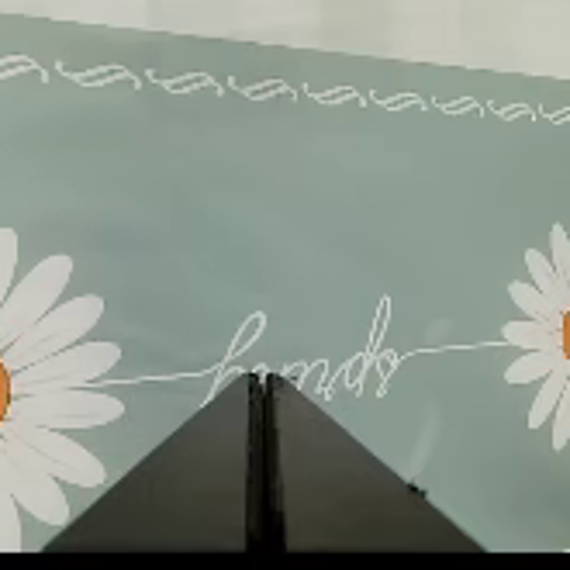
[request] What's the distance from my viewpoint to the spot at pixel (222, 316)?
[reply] 33.5 centimeters
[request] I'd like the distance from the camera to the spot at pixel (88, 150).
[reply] 30.5 centimeters
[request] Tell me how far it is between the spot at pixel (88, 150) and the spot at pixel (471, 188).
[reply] 18.7 centimeters
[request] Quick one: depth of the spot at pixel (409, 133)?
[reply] 37.8 centimeters
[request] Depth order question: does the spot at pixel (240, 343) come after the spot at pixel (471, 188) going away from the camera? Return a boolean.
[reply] false
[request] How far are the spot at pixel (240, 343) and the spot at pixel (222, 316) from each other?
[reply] 1.4 centimeters
